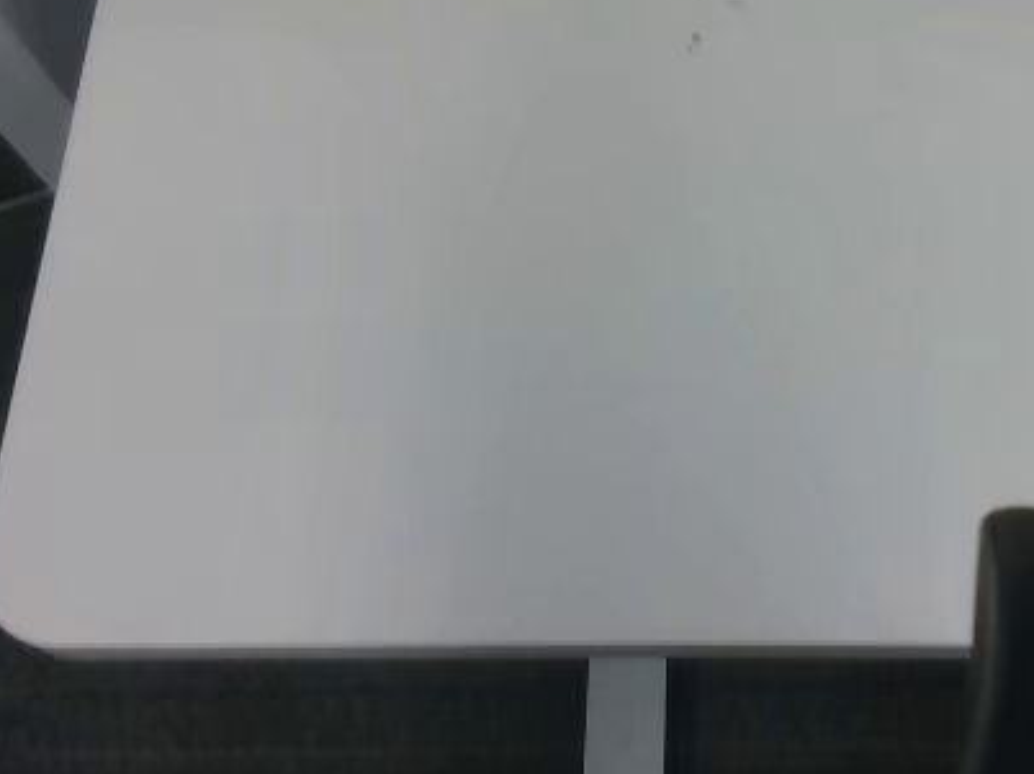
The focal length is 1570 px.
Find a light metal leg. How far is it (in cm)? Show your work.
Location: (626, 762)
Edges: (585, 760), (662, 762)
Size in pixels = √((662 - 585)² + (762 - 760)²) = 77 px
Physical size ≈ 6.2 cm
Distance = focal length · physical size / size in pixels = 1570 · 6.2 / 77 = 126.4 cm
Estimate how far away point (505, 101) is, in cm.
56.7
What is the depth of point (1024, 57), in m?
0.563
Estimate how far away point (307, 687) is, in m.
1.327
